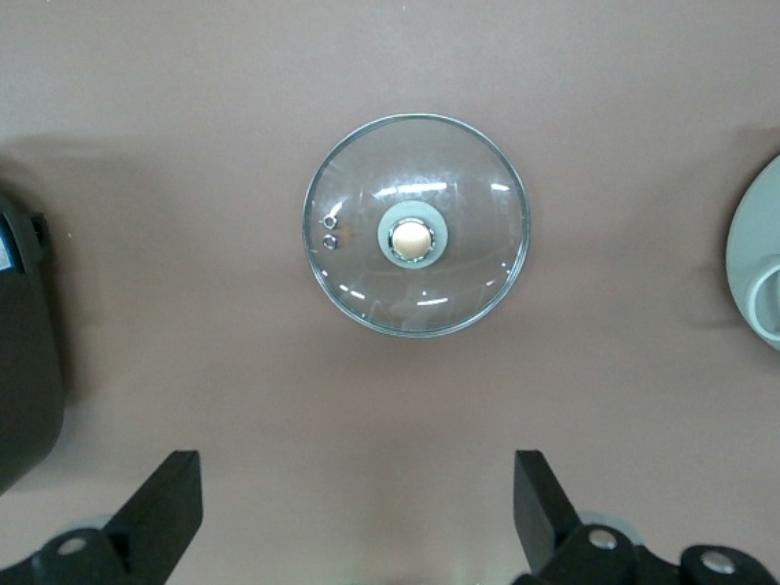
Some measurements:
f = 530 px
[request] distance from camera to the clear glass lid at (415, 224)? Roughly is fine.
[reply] 53 centimeters
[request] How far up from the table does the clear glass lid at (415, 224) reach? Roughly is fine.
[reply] 4 centimeters
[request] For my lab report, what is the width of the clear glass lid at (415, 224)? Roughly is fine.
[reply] 24 centimeters
